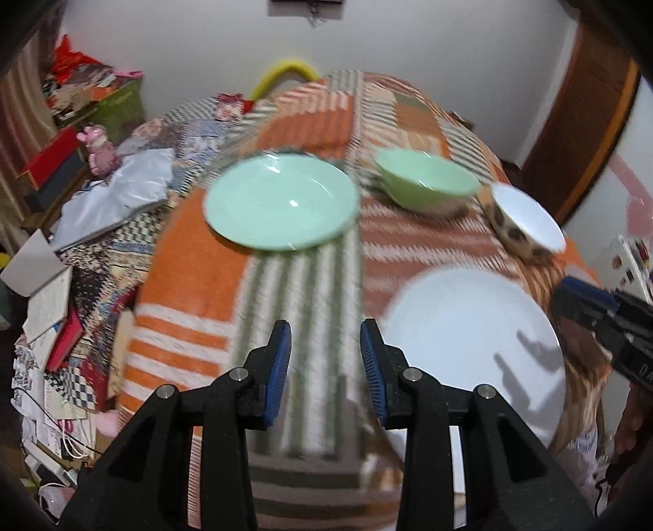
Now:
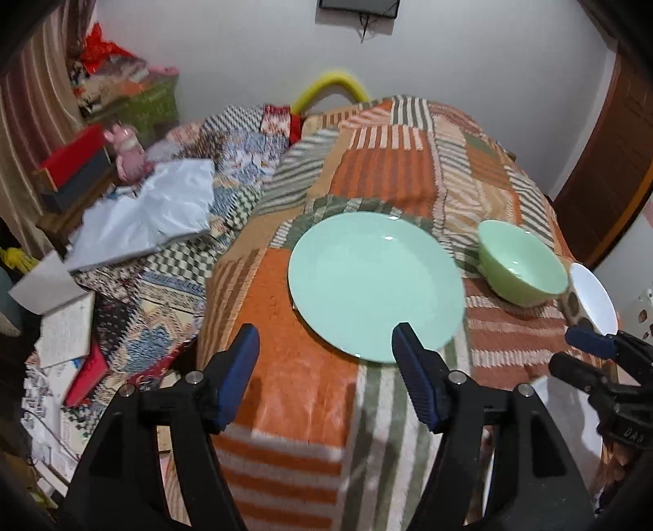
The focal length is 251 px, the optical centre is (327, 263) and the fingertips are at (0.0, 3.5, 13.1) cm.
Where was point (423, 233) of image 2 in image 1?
[325, 164]
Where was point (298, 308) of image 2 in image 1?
[210, 223]
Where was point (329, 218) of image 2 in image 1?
[246, 163]
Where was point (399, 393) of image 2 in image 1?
[282, 275]
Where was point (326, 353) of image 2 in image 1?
[225, 249]
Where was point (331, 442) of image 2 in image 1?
[217, 317]
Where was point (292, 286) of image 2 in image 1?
[208, 209]
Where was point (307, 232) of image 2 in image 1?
[227, 174]
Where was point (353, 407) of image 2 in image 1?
[241, 287]
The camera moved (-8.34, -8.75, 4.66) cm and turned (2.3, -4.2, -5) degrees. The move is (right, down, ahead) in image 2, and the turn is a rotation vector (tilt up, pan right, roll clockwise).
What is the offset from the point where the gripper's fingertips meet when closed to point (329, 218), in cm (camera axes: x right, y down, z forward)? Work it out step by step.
Same point in image 1: (246, 163)
Lens distortion: too large to triangulate
Depth ≈ 29.0 cm
Right of the camera = (x - centre x) · depth / focal length = (329 - 327) · 29.0 / 251 = 0.2 cm
Down from the camera = (y - centre y) · depth / focal length = (218 - 263) · 29.0 / 251 = -5.2 cm
Offset = (right, down, depth) - fingertips = (0.2, -5.2, 29.0) - (0.0, 3.5, 13.1) = (0.2, -8.7, 15.9) cm
Would the fingertips close on that exact spot? no
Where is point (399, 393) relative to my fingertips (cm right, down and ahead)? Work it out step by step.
Same point in image 1: (282, 275)
Lens distortion: too large to triangulate
Depth ≈ 17.9 cm
Right of the camera ≈ 5.9 cm
Down from the camera ≈ 10.5 cm
Offset = (right, down, depth) - fingertips = (5.9, 10.5, 17.9) - (0.0, 3.5, 13.1) = (5.9, 7.0, 4.8) cm
Would the fingertips close on that exact spot? no
